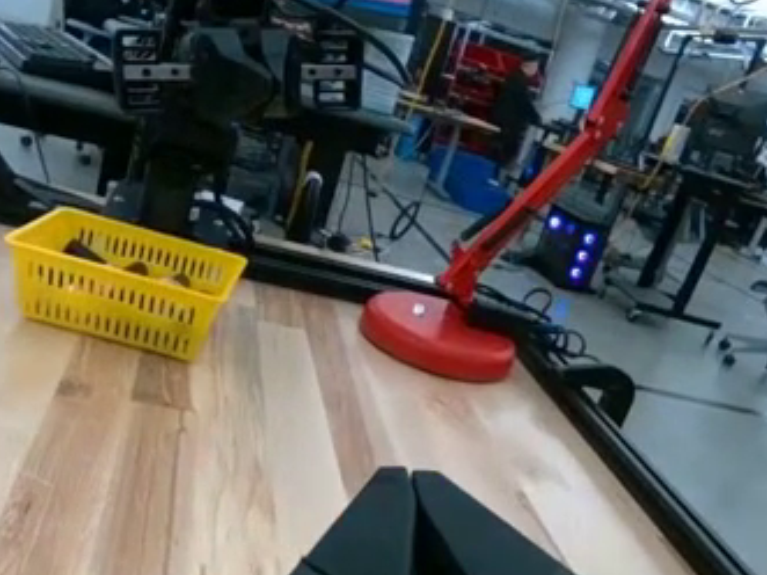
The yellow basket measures 14.6 cm across.
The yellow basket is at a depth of 52.0 cm.
